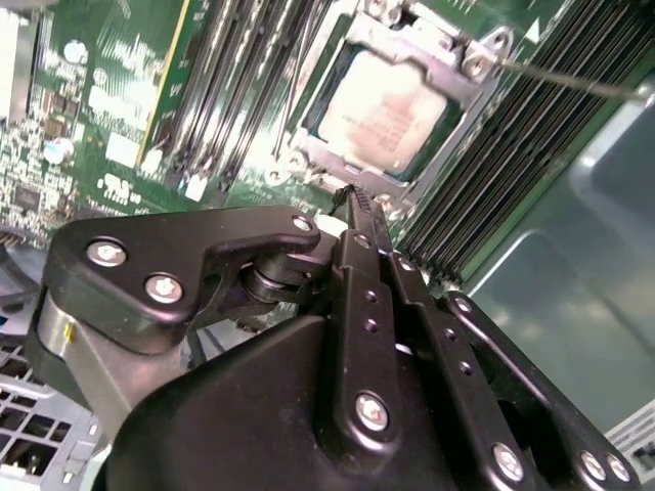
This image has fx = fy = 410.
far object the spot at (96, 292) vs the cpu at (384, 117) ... The cpu at (384, 117)
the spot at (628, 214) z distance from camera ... 15.6 cm
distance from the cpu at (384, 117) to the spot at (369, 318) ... 10.9 cm
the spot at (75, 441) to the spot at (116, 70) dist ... 18.6 cm
